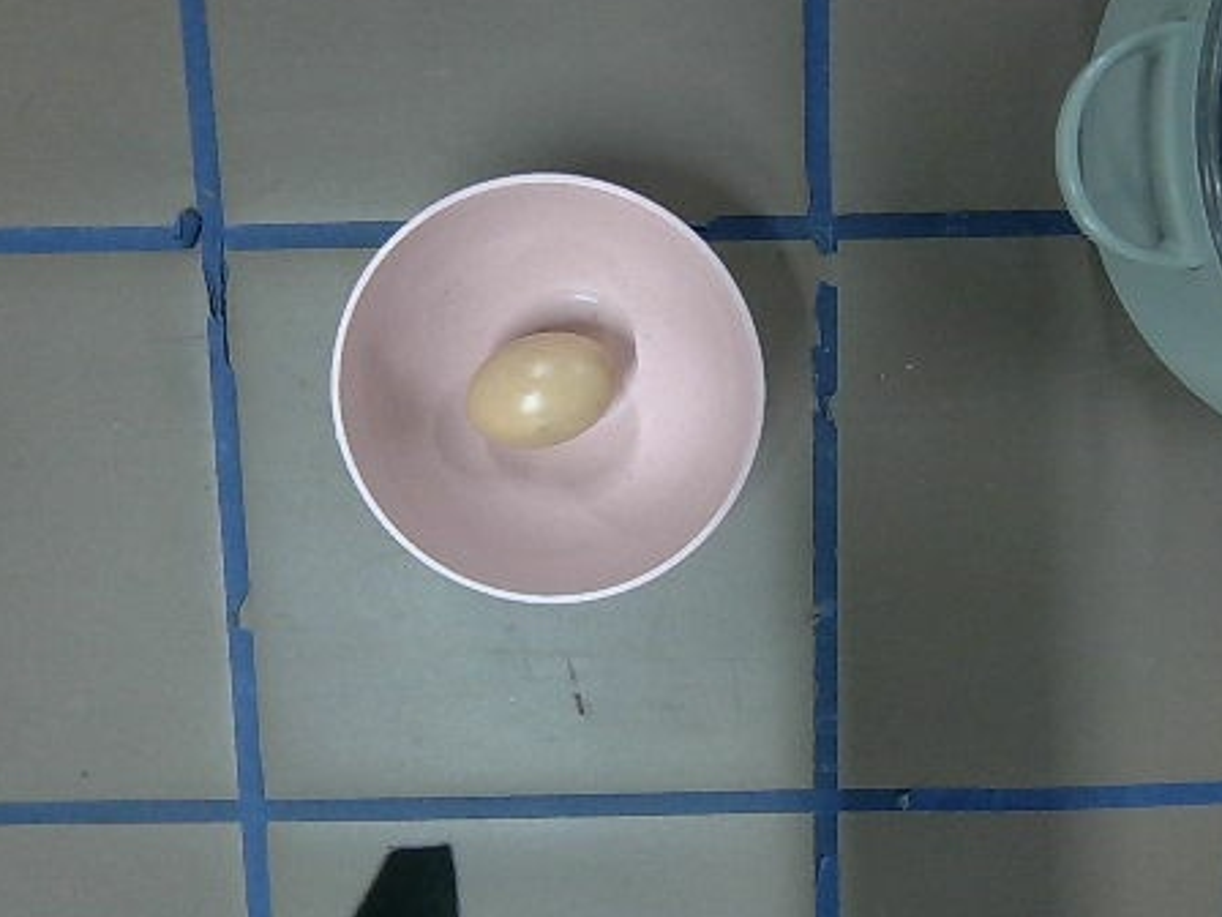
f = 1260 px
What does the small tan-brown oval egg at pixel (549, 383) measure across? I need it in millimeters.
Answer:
54 mm
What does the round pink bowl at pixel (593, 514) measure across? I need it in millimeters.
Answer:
149 mm
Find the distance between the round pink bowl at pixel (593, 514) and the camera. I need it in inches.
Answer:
19.6 in
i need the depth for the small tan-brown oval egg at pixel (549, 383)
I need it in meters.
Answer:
0.467 m
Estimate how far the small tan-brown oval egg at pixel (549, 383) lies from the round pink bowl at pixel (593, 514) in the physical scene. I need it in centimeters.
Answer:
6.0 cm
